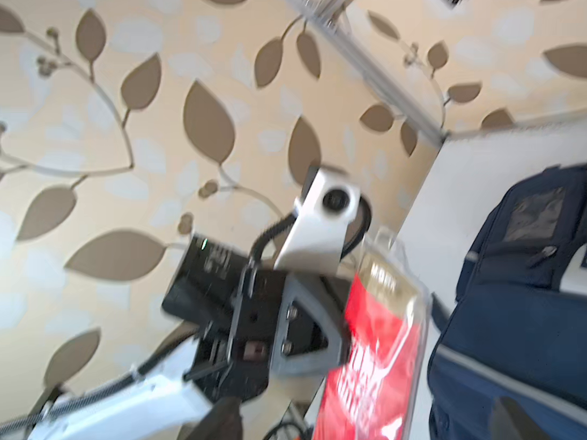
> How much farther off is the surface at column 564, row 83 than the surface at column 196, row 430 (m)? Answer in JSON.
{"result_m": 0.451}
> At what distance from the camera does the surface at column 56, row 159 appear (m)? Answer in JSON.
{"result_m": 0.731}
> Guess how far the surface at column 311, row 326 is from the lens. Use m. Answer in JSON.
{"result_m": 0.237}
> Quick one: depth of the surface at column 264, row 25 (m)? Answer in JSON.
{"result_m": 0.804}
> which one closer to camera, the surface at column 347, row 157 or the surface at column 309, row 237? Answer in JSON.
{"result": "surface at column 309, row 237"}
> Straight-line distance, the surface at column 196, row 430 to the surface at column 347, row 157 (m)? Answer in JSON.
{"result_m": 0.827}
